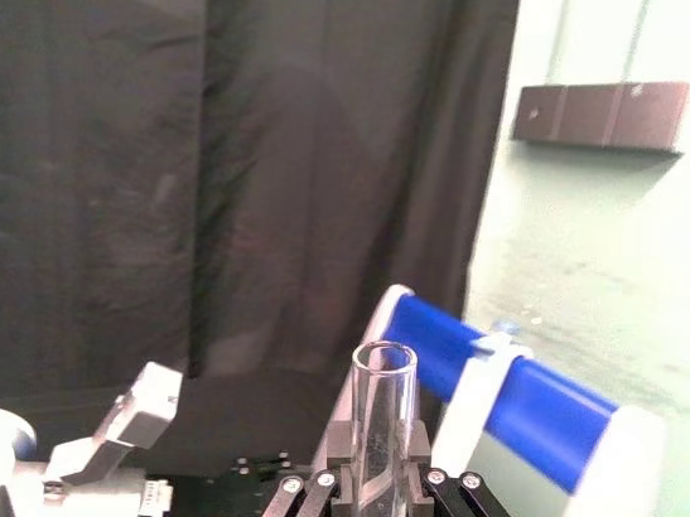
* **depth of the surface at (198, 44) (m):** 0.677
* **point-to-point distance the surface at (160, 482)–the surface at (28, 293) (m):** 0.431
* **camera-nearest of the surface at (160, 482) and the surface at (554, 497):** surface at (160, 482)
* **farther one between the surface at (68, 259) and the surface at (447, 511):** surface at (68, 259)
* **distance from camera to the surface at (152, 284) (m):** 0.747
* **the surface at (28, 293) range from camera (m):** 0.684
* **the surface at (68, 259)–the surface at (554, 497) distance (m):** 0.854
